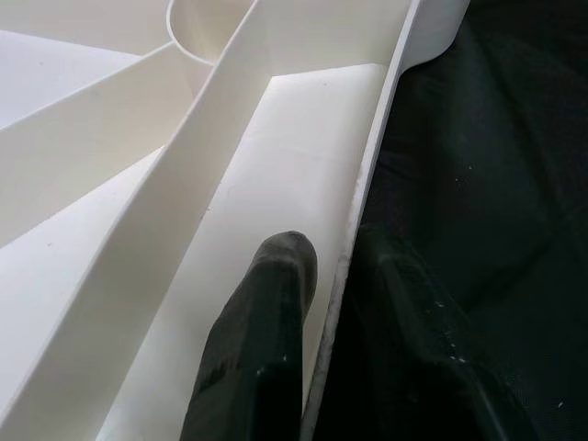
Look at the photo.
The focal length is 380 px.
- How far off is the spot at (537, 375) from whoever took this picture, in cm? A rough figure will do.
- 11 cm.
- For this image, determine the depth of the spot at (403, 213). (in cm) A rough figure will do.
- Roughly 14 cm from the viewpoint.
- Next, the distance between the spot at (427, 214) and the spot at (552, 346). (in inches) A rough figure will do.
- It's about 2 in.
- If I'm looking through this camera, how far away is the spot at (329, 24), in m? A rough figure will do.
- 0.17 m or so.
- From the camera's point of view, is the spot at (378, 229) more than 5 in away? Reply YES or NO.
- NO
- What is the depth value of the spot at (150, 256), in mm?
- Roughly 132 mm.
